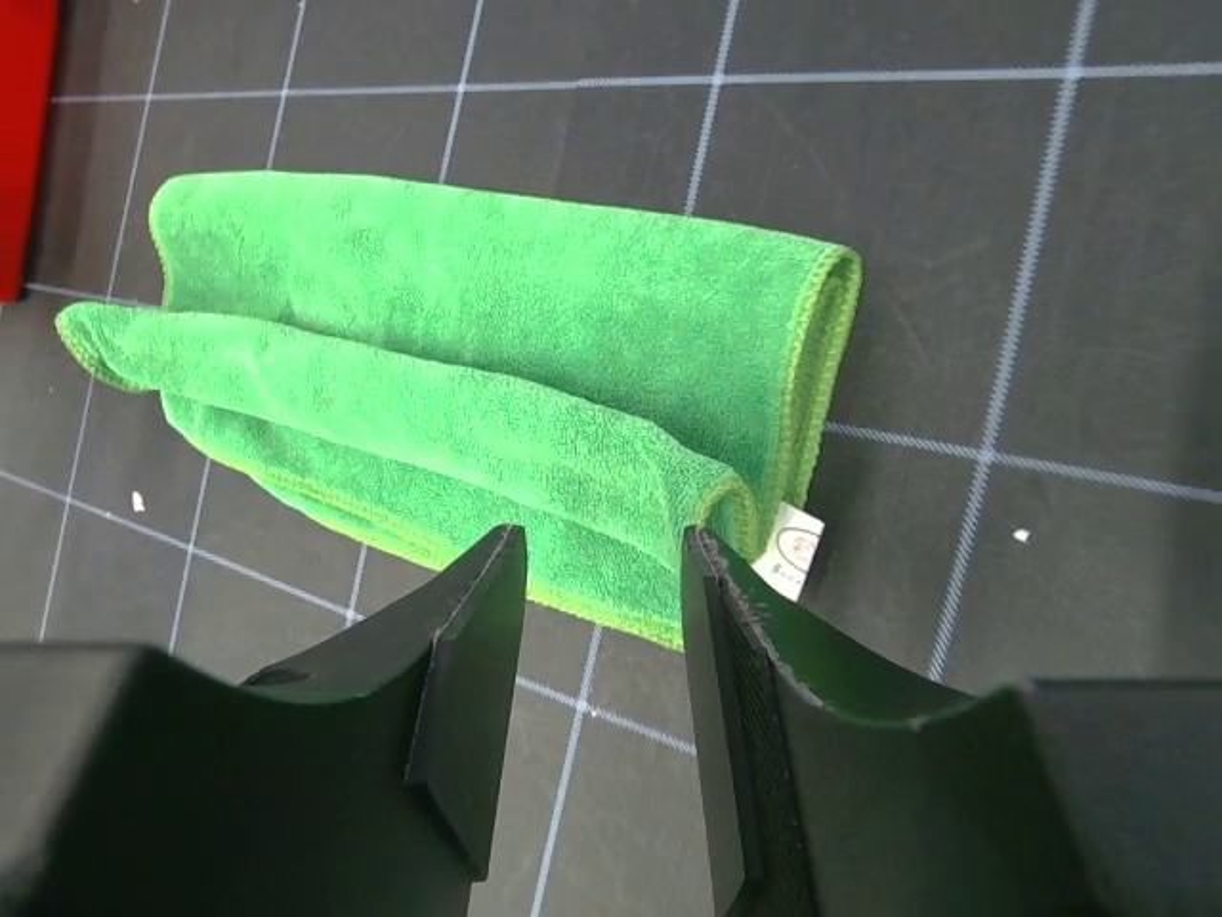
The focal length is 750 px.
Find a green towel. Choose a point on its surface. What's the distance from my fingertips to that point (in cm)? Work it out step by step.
Where the fingertips would meet: at (599, 548), depth ≈ 14.9 cm
Green towel: at (363, 304), depth ≈ 28.9 cm
Ahead = object depth - fingertip depth = 28.9 - 14.9 = 14.0 cm
Right of the fingertips ≈ -9.4 cm
Down from the fingertips ≈ -7.7 cm
Straight-line distance = sqrt(ahead^2 + right^2 + down^2) = sqrt(14.0^2 + (-9.4)^2 + (-7.7)^2) = 18.5 cm
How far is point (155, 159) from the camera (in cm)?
38.2
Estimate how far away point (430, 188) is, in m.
0.28
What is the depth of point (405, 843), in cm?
6.9
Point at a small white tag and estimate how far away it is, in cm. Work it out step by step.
Pixel: (787, 558)
Opposite edges: (767, 541), (812, 562)
Apparent span = sqrt((812 - 767)^2 + (562 - 541)^2) = 50 px
True span ≈ 1.4 cm
Distance = focal length * true span / apparent span = 750 * 1.4 / 50 = 21.0 cm
